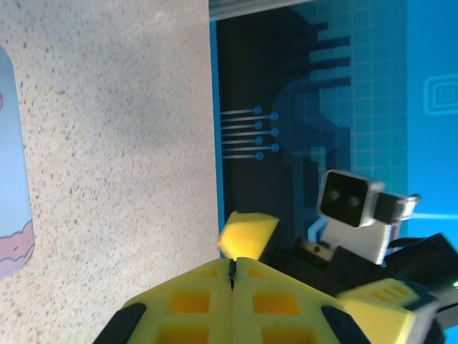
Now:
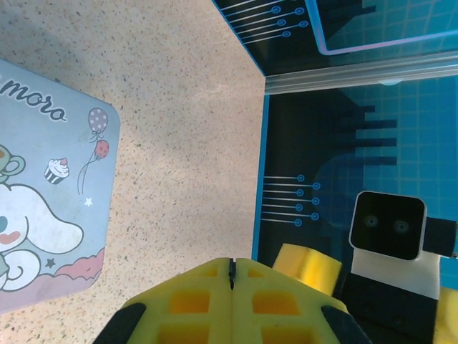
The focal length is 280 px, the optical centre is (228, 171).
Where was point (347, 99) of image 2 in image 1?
[299, 17]
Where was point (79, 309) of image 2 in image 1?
[31, 285]
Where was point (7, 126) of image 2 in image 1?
out of view
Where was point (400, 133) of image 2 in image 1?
[353, 51]
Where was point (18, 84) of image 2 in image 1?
out of view
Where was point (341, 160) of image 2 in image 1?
[297, 86]
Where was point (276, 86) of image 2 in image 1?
[222, 9]
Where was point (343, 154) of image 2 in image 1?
[298, 79]
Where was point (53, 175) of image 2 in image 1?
out of view
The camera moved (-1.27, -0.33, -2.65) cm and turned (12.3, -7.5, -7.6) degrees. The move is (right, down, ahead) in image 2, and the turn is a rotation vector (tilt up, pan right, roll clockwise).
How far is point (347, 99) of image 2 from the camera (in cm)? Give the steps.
Match in image 1: (299, 17)
Lens distortion: small
Without the rotation = (299, 17) rotated by (-12.3, 7.5, 7.6) degrees = (347, 95)
Parallax in y = 95 - 99 = -4 px, too small to triangulate
Depth ≈ 68.6 cm
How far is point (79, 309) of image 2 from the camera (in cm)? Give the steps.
Match in image 1: (31, 285)
Lens distortion: small
Without the rotation = (31, 285) rotated by (-12.3, 7.5, 7.6) degrees = (48, 322)
Parallax in x = 48 - 79 = -31 px
Pixels from centre = 48 - 228 = -180 px
Depth = (focal length · move right - pixels from centre · move ahead) / parallax = (280 · (-1.27) - (-180) · (-2.65)) / (-31) = (-355.6 - 477) / (-31) = -832.6 / (-31) = 26.9 cm
